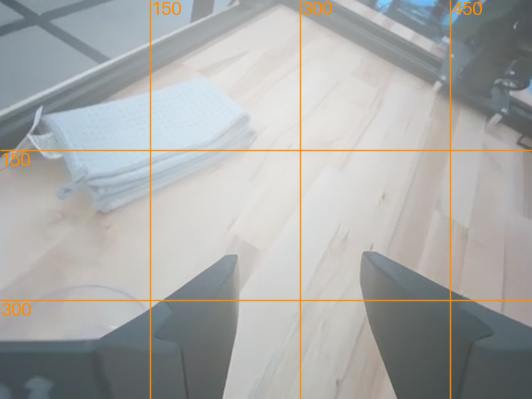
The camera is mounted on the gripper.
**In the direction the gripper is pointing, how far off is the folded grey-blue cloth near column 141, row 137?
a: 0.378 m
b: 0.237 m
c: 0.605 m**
b

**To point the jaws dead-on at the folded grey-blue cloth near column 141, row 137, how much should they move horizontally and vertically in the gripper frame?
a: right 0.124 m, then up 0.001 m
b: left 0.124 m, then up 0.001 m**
b

